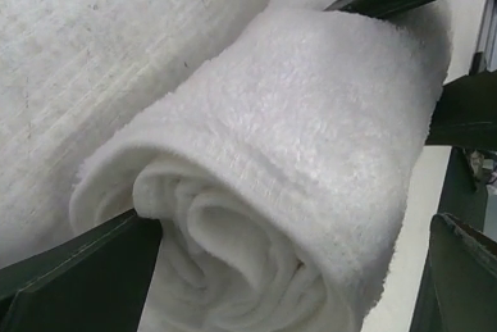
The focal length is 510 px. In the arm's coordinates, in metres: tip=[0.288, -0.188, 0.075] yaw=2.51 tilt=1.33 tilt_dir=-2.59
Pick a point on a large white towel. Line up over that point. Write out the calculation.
Large white towel: at (286, 146)
Going straight down, the gripper lands at: (291, 222)
Gap right in the image ≈ -0.020 m
Gap up in the image ≈ 0.017 m
Image right, in the arm's axes = (cos(yaw), sin(yaw)) = (cos(2.51), sin(2.51)) = (-0.807, 0.590)
Image up, in the arm's axes = (-sin(yaw), cos(yaw)) = (-0.590, -0.807)
Move = gap right * image right + gap up * image up = -0.020 * (-0.807, 0.590) + 0.017 * (-0.590, -0.807) = (0.006, -0.026) m
New position = tip + move = (0.288, -0.188) + (0.006, -0.026) = (0.294, -0.214) m
Length of the move = sqrt(0.006^2 + (-0.026)^2) = 0.027 m
Lined up to begin with (within 0.02 m)? 0.027 >= 0.02, so no
